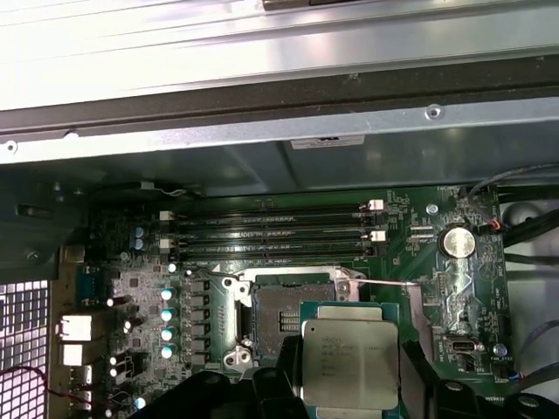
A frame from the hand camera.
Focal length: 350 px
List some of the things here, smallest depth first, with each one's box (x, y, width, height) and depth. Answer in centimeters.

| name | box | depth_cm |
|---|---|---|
| metal CPU socket | [301, 319, 97, 91] | 13.9 |
| black cable | [467, 162, 92, 59] | 19.3 |
| black cable | [516, 319, 43, 52] | 23.2 |
| black cable | [503, 209, 56, 38] | 23.3 |
| black cable | [505, 253, 54, 13] | 24.0 |
| black RAM slot | [179, 234, 182, 14] | 24.0 |
| black cable | [499, 187, 60, 17] | 24.0 |
| black RAM slot | [175, 215, 187, 17] | 24.2 |
| black RAM slot | [180, 250, 195, 12] | 24.2 |
| black RAM slot | [185, 203, 174, 18] | 24.2 |
| green computer motherboard | [89, 187, 425, 214] | 24.4 |

